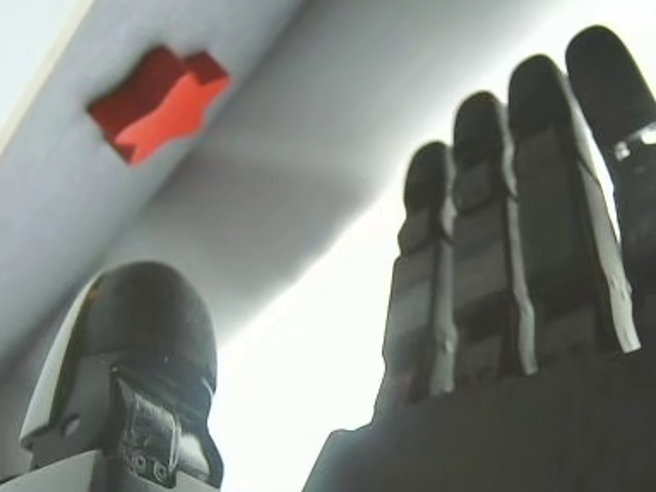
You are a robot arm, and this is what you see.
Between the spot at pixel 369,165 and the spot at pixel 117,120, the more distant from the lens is the spot at pixel 369,165.
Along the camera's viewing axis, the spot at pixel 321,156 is 35 cm out.
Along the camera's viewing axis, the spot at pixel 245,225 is 39 cm out.
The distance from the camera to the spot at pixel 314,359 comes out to 41 cm.
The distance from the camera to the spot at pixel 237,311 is 42 cm.
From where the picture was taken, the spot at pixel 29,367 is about 49 cm away.
